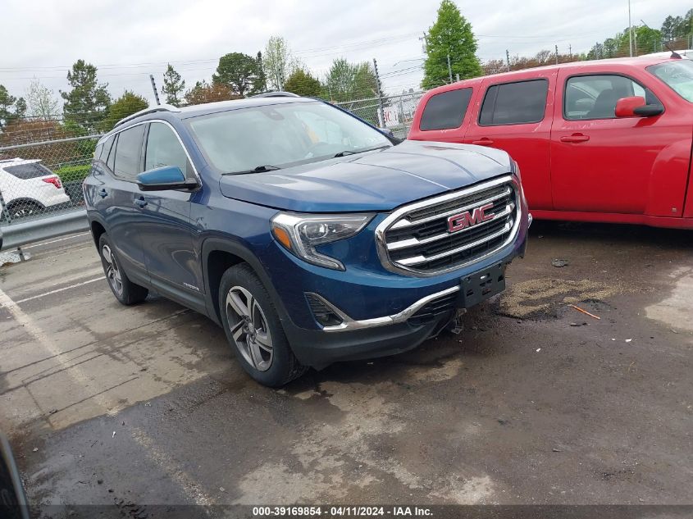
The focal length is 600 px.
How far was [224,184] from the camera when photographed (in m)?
3.79

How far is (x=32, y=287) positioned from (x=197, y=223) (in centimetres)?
543

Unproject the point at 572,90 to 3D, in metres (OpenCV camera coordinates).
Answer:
(2.25, -1.68, 5.94)

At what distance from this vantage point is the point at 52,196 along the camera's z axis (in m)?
12.6

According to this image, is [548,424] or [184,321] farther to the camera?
[184,321]

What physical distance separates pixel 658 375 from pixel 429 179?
5.63ft

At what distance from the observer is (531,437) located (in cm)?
297

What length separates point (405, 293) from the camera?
322 cm

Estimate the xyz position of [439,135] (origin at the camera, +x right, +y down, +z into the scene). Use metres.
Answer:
(1.09, -1.46, 7.04)

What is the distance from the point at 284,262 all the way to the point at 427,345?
144 cm

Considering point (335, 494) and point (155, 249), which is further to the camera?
point (155, 249)

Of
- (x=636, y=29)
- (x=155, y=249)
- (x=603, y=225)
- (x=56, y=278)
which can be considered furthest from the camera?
(x=636, y=29)

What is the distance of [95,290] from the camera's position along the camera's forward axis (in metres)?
7.38

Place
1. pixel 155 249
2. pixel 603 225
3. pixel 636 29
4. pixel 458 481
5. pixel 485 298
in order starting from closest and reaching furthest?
pixel 458 481 < pixel 485 298 < pixel 155 249 < pixel 603 225 < pixel 636 29

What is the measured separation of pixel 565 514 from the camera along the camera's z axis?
242 cm

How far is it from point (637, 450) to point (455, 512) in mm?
937

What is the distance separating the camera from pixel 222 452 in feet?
10.8

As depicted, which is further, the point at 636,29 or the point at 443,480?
the point at 636,29

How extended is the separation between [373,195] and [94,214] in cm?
392

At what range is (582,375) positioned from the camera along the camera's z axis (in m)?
3.51

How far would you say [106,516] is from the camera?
2895mm

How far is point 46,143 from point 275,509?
11.2 meters

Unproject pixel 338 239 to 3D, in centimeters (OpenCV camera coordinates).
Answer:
(-4, -11, 321)
